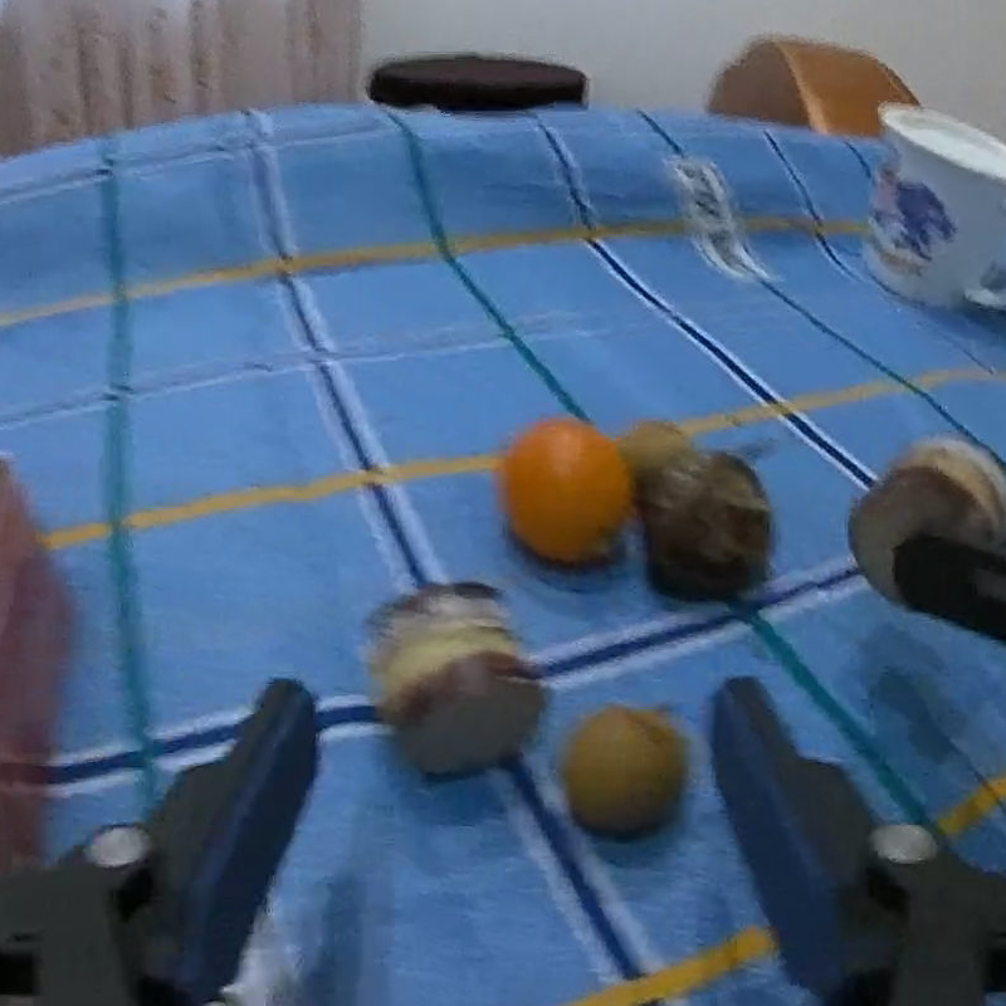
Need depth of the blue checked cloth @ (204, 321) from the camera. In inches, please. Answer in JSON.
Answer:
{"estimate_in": 11.8}
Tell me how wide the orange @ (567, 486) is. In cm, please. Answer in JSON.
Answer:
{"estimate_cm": 3.7}
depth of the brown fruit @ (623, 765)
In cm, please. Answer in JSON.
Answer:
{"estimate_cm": 14.1}
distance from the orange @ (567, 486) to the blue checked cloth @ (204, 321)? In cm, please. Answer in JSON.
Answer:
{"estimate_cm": 19.1}
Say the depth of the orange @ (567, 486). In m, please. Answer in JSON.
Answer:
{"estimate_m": 0.199}
